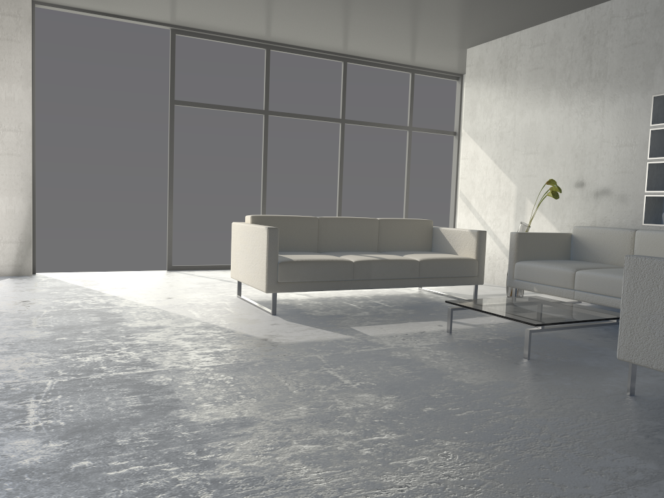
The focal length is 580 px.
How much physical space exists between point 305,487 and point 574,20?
4.87 meters

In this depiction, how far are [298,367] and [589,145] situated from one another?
3524 mm

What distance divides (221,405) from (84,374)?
28.0 inches

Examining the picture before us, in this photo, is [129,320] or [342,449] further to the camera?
[129,320]

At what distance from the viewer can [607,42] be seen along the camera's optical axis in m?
4.72

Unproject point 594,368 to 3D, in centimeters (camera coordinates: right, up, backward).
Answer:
(129, -59, -283)

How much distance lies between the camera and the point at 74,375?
241 cm

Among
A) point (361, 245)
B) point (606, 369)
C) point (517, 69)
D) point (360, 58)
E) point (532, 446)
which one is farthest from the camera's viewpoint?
point (360, 58)

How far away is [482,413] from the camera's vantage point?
2146 millimetres

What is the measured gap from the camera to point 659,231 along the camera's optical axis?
4084 millimetres

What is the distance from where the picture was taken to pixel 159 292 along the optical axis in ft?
15.1

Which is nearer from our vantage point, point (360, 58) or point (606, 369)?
point (606, 369)

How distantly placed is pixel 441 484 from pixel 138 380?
53.7 inches

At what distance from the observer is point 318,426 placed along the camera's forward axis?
1.96 m

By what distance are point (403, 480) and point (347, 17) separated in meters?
4.69

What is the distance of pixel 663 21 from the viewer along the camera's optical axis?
4.29 metres

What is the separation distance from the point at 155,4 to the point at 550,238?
13.2ft

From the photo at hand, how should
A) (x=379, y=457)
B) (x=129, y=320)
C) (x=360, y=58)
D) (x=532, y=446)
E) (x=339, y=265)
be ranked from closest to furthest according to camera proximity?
(x=379, y=457)
(x=532, y=446)
(x=129, y=320)
(x=339, y=265)
(x=360, y=58)

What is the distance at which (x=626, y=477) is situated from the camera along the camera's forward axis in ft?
5.46

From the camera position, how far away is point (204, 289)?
16.0 feet

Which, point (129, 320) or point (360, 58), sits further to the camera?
point (360, 58)

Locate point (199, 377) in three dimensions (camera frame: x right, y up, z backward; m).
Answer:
(-0.57, -0.55, -2.45)

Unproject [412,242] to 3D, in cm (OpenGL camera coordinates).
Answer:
(70, 5, -503)
